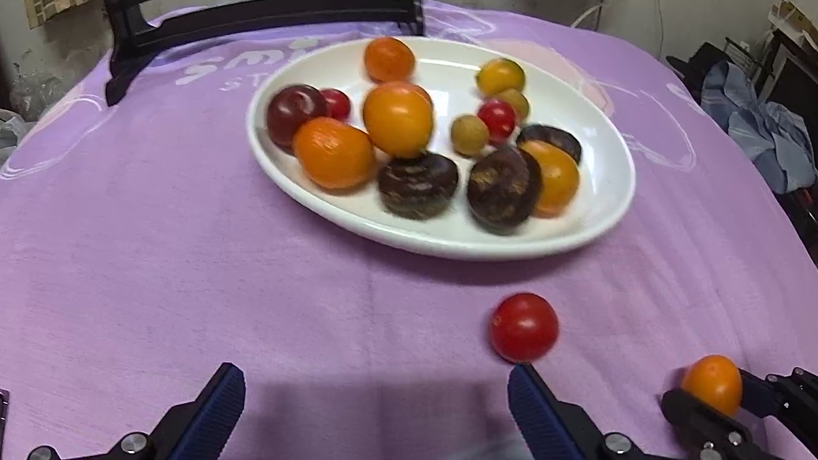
The orange round fruit at (336, 153) — how wide is it in reality in cm?
3.6

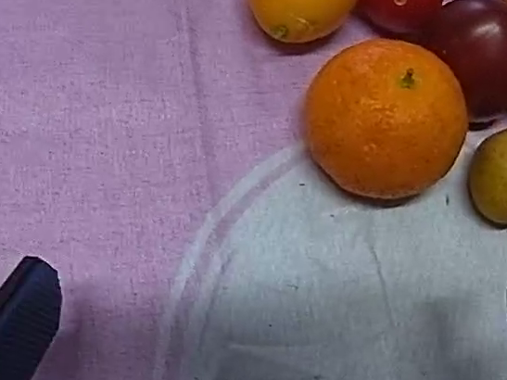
The orange at (386, 110) — how wide is it in reality in cm?
4.3

